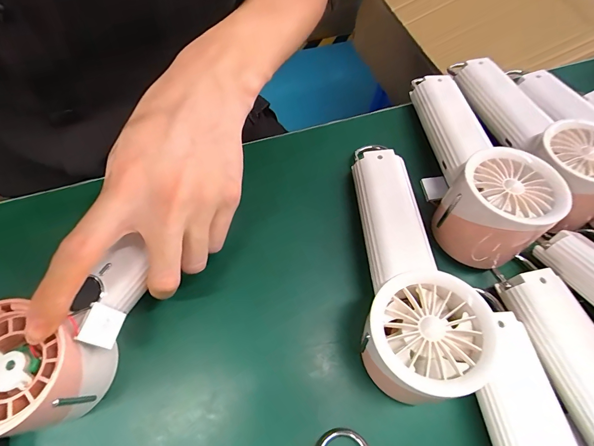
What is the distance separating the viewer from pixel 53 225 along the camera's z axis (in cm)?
25.5

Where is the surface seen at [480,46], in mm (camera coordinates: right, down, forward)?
(319, -307, 563)

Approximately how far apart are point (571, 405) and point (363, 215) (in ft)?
0.536

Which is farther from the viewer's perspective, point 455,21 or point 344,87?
point 344,87

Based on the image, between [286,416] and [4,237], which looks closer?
[4,237]

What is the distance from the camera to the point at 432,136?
0.877 ft

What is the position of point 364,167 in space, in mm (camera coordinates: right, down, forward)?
(52, -42, 247)

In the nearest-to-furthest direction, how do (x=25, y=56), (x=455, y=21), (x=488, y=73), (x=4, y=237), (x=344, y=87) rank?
(x=25, y=56)
(x=4, y=237)
(x=488, y=73)
(x=455, y=21)
(x=344, y=87)

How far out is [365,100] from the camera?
1205mm

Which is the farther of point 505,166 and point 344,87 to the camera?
point 344,87

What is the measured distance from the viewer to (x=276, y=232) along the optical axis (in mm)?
363

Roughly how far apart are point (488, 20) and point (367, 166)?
1.827 ft

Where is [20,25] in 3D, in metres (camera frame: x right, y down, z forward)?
(-0.156, -0.111, 0.181)

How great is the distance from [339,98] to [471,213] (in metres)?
1.252

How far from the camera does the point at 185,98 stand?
187 millimetres

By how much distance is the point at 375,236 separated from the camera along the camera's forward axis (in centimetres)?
21.5

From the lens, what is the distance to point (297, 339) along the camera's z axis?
345mm

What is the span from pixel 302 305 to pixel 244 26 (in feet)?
0.863

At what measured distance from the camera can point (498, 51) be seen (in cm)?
49.8

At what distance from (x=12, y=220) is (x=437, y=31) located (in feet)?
2.859

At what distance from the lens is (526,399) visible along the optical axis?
0.182 m

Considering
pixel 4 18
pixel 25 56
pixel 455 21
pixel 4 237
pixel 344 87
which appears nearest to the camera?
pixel 4 18

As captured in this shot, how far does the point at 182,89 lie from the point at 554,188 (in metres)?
0.238
